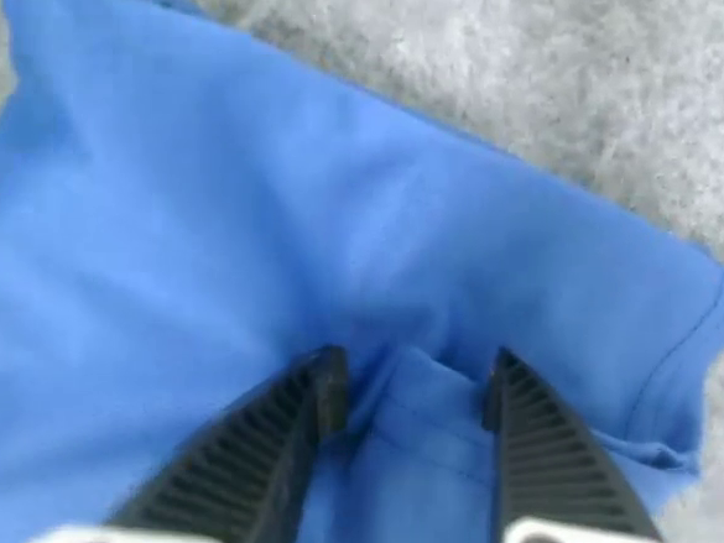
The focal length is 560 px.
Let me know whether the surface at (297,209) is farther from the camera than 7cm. yes
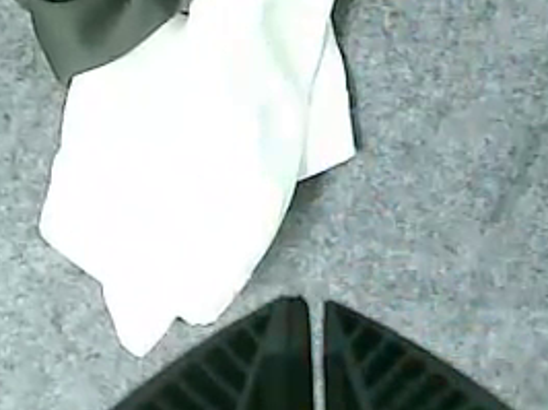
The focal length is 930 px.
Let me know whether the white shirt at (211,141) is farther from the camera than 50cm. no
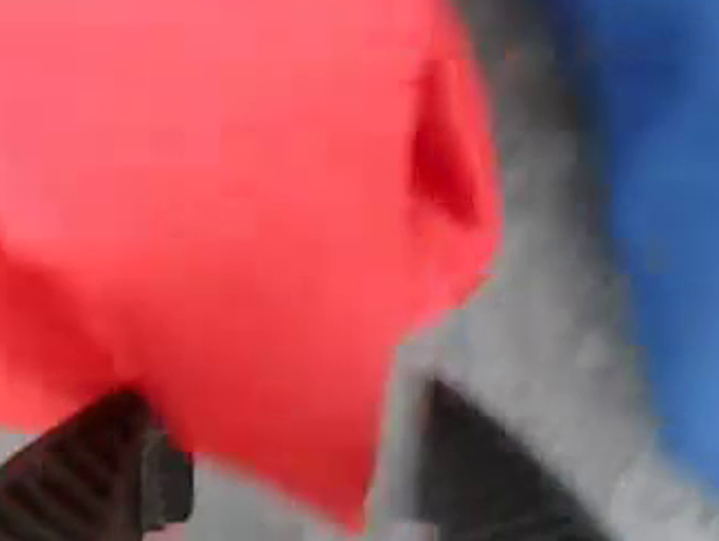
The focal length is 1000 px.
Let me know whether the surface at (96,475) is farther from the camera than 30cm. no
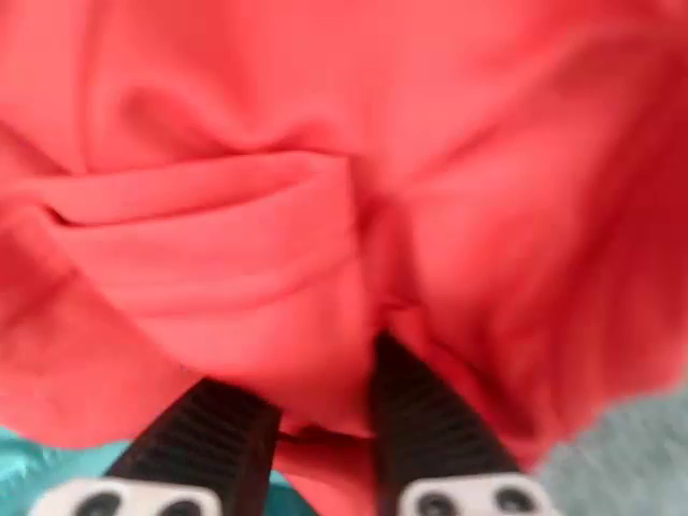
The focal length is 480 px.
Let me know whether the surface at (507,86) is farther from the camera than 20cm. no
